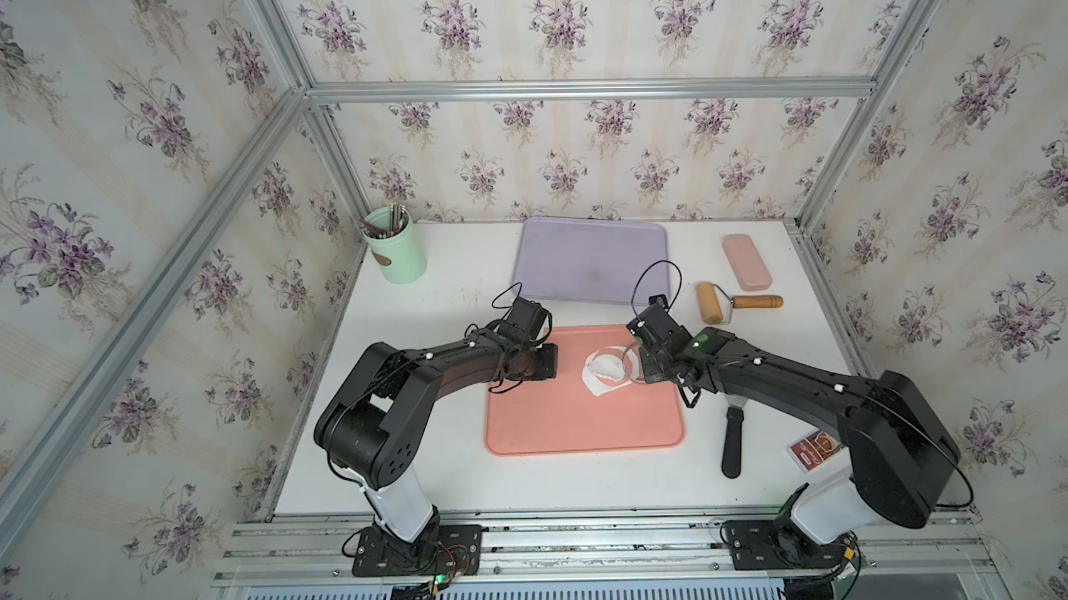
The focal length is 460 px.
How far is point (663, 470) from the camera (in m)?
0.834
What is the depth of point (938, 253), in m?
0.861
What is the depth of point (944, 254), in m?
0.846
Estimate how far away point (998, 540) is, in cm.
73.3
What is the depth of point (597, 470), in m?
0.836
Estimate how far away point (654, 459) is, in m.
0.838
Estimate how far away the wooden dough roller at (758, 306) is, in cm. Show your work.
Opposite edges: (733, 306), (783, 306)
Physical size ~ 11.3 cm
Apparent size = 783 - 733 = 50 px
Depth = focal length * physical size / apparent size = 460 * 11.3 / 50 = 104.0 cm
